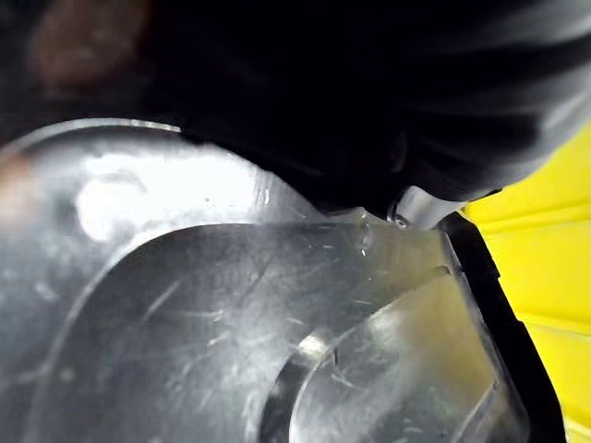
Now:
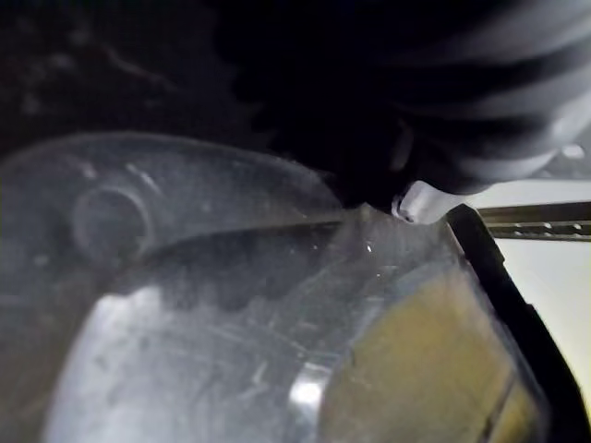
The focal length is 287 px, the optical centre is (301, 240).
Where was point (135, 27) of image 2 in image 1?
out of view
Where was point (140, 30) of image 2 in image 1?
out of view
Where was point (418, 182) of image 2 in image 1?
on the gripper
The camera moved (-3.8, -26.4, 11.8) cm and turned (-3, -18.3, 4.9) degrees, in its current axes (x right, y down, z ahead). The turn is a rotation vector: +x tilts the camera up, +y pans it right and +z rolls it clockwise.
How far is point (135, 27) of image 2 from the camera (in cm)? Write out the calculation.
In image 1: out of view, so can't triangulate
Depth ≈ 6.2 cm
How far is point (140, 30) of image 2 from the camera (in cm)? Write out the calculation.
In image 1: out of view, so can't triangulate
Depth ≈ 6.2 cm
